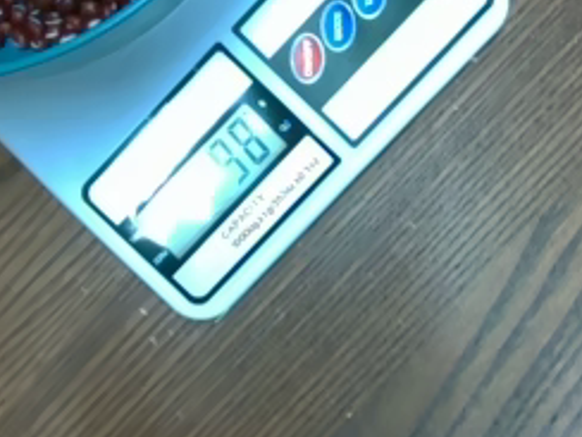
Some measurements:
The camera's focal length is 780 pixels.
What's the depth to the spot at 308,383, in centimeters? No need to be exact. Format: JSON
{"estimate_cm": 27}

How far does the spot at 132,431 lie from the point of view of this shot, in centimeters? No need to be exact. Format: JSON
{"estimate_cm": 27}

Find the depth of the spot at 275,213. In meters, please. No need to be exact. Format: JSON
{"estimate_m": 0.26}

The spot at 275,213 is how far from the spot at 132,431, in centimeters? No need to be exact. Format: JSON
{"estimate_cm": 9}

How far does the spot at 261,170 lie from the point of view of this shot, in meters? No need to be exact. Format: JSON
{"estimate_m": 0.26}

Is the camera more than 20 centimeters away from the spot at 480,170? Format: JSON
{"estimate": true}

